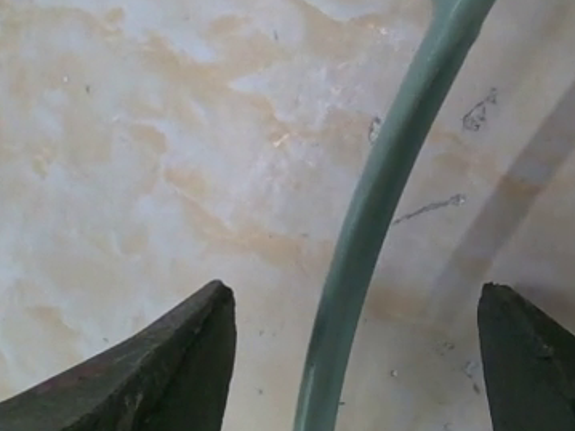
estimated depth of the spot at (60, 428) (centimetres):
7.8
the spot at (572, 324)–the spot at (380, 48) distance (centimetres):
7.5
the spot at (447, 56) distance to camera (centimetres):
15.0
distance camera to the spot at (319, 56) (centimetres):
16.8
closer to camera (the spot at (572, 324) vs the spot at (80, 90)):
spot at (572, 324)
the spot at (380, 48) distance to camera (centimetres):
15.9
the spot at (455, 250) z-depth (centimetres):
15.4
3D dist the spot at (447, 56) to the spot at (319, 56) (centimetres):
3.3
